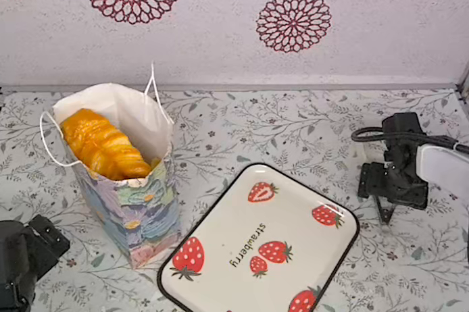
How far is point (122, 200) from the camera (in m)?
0.777
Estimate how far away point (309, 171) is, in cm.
108.8
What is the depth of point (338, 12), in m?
1.129
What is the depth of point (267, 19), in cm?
114.9
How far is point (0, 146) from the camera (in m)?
1.132
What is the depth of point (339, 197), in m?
1.043
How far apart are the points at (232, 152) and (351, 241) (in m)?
0.319
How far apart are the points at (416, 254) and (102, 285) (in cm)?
59.7
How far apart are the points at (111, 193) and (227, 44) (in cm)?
56.5
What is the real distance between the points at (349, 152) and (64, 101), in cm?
62.8
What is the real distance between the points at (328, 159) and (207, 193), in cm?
28.2
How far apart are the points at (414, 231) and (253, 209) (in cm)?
31.9
